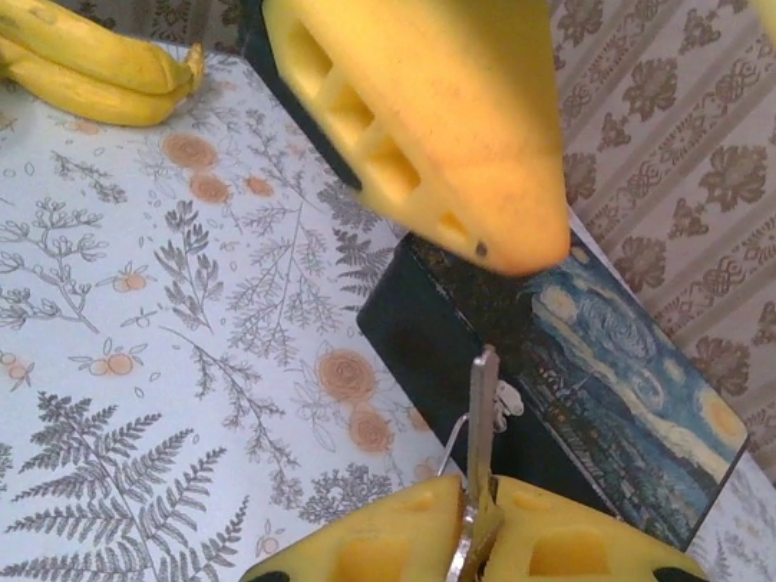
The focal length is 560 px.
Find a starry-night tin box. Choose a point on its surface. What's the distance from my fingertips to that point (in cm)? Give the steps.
Where the fingertips would meet: at (468, 506), depth ≈ 9.3 cm
Starry-night tin box: at (618, 426), depth ≈ 33.9 cm
Forward = object depth - fingertip depth = 33.9 - 9.3 = 24.6 cm
Right of the fingertips ≈ 9.4 cm
Down from the fingertips ≈ 4.5 cm
Total distance = √(forward² + right² + down²) = √(24.6² + 9.4² + 4.5²) = 26.7 cm
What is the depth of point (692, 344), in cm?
60.3
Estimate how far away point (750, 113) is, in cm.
54.7
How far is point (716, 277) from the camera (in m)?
0.582
